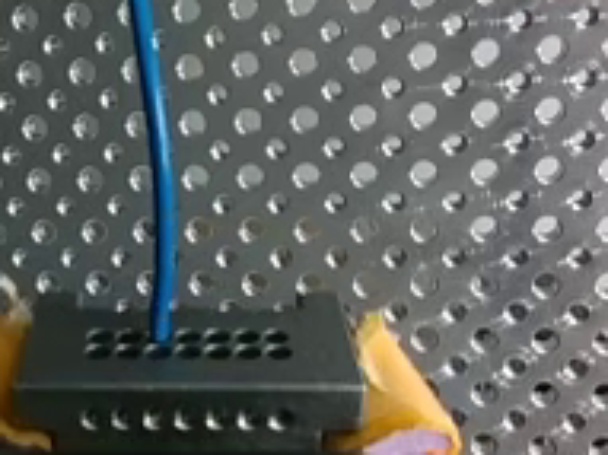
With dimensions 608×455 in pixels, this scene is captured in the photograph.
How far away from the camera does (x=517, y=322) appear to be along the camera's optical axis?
13.76 inches

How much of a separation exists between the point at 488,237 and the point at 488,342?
3.9cm

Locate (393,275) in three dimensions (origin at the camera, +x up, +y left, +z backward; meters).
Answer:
(-0.017, -0.031, -0.349)

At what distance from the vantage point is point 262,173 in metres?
0.35

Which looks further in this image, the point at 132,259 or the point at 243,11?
the point at 132,259

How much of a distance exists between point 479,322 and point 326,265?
2.23 inches

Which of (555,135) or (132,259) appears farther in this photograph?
(132,259)

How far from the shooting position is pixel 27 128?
1.139ft

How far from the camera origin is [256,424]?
11.1 cm

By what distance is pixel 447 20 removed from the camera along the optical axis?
32.9 cm

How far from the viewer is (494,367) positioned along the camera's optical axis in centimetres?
35.4

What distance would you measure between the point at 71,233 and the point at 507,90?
16.3 centimetres

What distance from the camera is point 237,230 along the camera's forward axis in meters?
0.35

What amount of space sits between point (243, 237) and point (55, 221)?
0.07 m

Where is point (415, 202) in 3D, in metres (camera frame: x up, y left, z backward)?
(0.009, -0.038, -0.342)

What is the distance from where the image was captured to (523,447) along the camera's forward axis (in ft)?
1.18

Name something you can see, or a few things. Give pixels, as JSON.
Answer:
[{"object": "connector", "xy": [189, 357]}]
